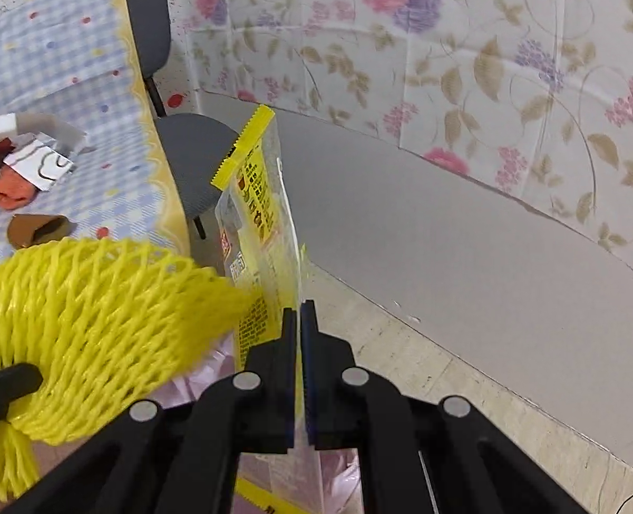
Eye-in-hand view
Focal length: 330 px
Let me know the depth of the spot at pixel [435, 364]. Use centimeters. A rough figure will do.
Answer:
Roughly 66 centimeters.
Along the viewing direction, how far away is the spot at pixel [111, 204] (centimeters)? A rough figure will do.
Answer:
I'd estimate 29 centimeters.
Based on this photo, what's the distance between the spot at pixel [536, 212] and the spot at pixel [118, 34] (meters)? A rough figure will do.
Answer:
Roughly 0.76 meters.
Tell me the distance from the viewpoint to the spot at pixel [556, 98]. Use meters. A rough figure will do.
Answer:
Somewhere near 0.28 meters.
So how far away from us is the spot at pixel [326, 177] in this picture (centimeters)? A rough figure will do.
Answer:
Somewhere near 66 centimeters.
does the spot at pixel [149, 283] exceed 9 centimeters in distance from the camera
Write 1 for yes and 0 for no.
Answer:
1
